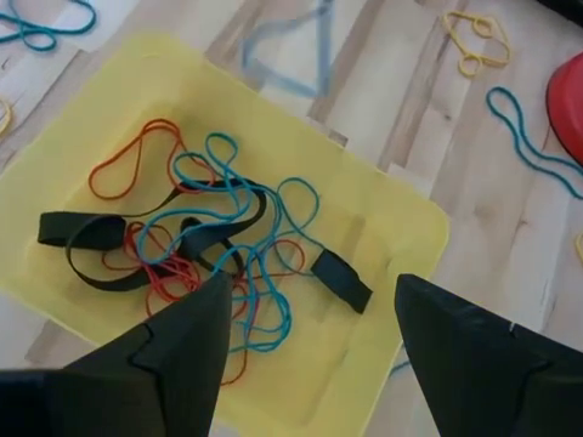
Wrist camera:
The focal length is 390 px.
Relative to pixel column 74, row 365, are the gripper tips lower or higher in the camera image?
Higher
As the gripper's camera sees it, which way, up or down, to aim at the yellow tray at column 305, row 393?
Down
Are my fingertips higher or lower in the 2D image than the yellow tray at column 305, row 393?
Higher
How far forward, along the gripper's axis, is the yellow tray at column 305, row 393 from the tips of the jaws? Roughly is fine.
13 cm
